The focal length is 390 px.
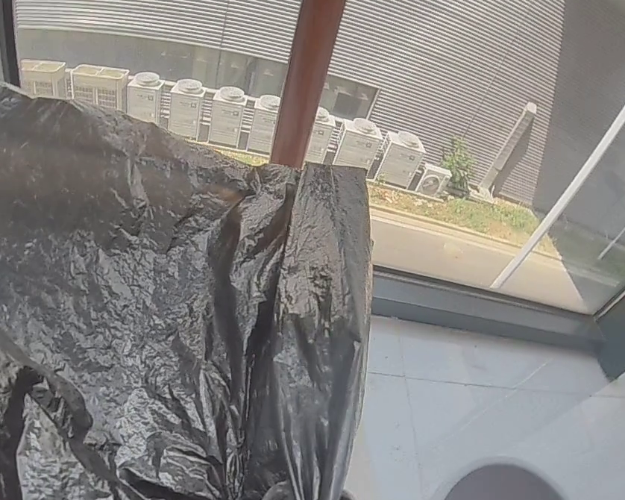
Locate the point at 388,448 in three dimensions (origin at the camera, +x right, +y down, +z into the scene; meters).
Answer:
(0.128, 0.324, 0.581)

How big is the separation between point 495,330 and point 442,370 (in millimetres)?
188

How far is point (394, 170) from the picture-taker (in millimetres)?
664

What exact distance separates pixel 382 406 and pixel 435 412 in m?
0.109

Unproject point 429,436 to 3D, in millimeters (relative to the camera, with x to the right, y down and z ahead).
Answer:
(208, 324, 616)

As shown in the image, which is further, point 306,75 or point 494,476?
point 494,476

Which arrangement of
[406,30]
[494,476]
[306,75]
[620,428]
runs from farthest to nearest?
[620,428], [406,30], [494,476], [306,75]

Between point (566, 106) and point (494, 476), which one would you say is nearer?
point (494, 476)

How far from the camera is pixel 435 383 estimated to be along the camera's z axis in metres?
0.704

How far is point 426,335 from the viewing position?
2.581 feet

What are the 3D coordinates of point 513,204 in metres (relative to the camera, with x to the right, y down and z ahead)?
(0.390, -0.094, 0.707)

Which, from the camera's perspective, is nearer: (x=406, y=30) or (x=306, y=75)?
(x=306, y=75)

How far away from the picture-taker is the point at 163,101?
570 millimetres

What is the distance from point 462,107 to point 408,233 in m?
0.261

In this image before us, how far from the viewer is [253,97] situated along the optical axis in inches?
22.70

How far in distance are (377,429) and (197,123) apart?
0.585m

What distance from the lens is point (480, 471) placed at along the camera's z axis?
353 millimetres

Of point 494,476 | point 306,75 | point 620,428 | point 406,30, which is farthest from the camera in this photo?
point 620,428

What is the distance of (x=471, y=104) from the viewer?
0.587 m

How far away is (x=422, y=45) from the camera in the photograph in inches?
20.84

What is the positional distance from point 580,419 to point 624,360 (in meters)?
0.242

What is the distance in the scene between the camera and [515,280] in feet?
2.761

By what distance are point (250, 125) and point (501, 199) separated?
481 millimetres
